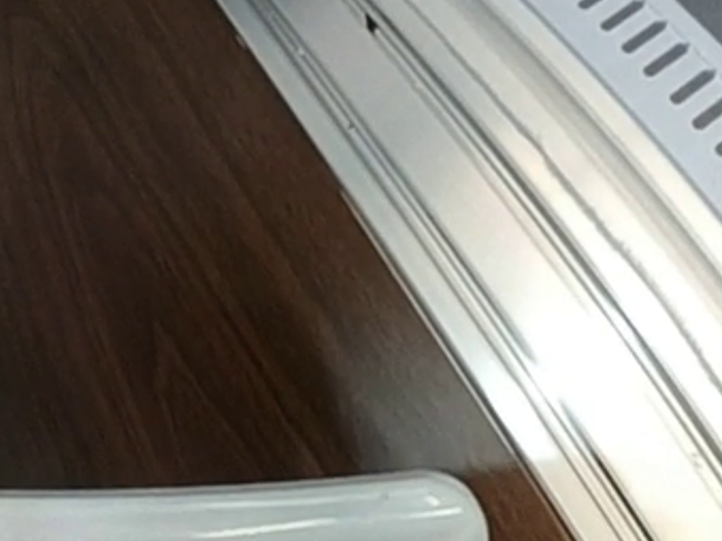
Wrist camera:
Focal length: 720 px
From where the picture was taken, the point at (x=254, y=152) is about 0.256 meters away.
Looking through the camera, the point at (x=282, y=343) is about 0.236 meters away.
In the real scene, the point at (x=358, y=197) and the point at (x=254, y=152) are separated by 0.046 meters, point to point.
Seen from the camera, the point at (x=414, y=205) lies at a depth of 0.231 meters.
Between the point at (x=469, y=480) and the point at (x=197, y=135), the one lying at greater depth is the point at (x=197, y=135).
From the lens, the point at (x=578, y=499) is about 0.193 meters away.
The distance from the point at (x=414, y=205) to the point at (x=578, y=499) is 0.105 meters.
